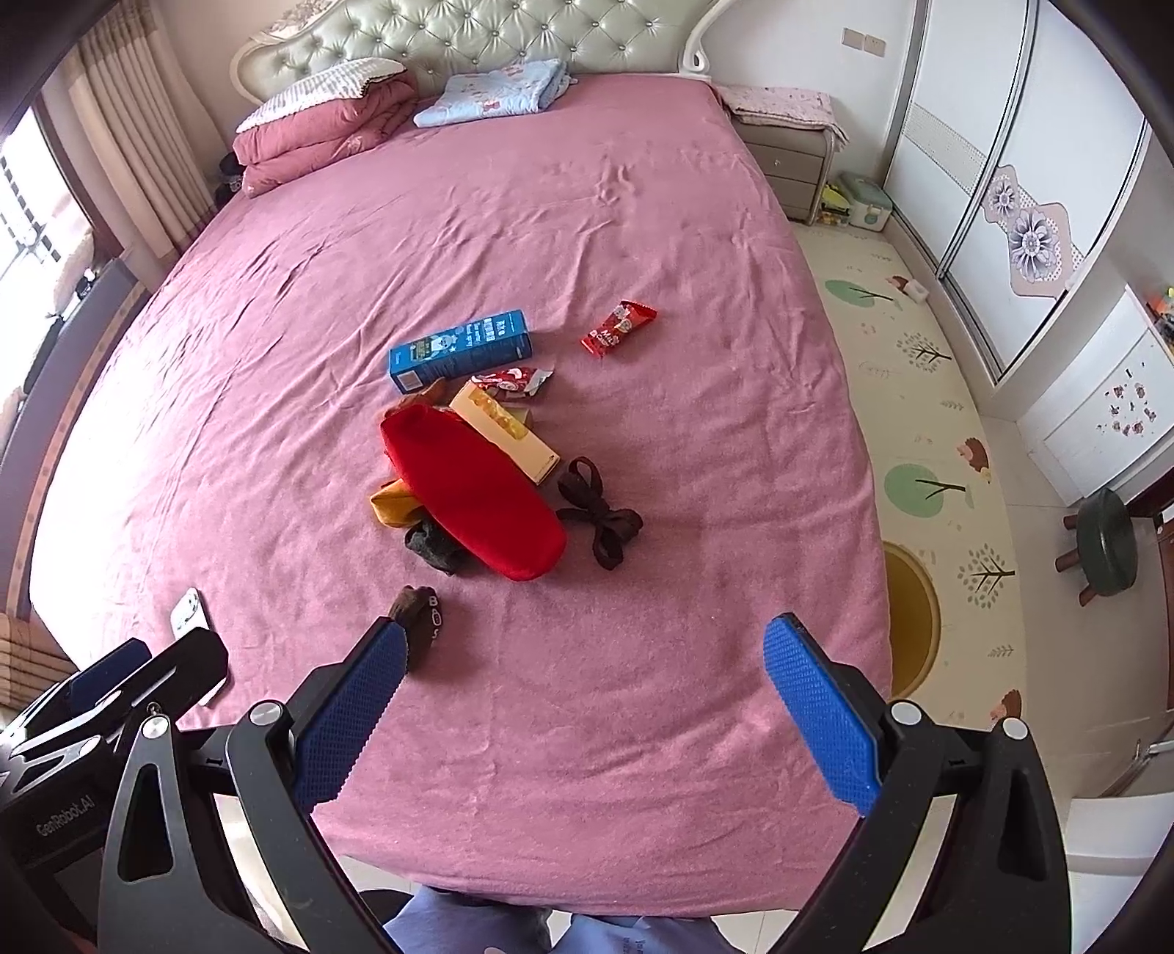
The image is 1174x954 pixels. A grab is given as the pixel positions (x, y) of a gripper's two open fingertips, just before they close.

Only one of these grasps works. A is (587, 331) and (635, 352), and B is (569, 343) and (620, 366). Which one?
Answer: A

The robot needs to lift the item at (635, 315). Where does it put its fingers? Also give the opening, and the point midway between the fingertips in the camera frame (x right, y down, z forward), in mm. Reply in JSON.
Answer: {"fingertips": [[597, 318], [638, 347]], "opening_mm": 75, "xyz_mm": [42, -201, 539]}

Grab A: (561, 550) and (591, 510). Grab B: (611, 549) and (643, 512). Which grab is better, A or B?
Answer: B

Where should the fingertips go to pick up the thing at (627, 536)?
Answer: [[603, 542], [638, 508]]

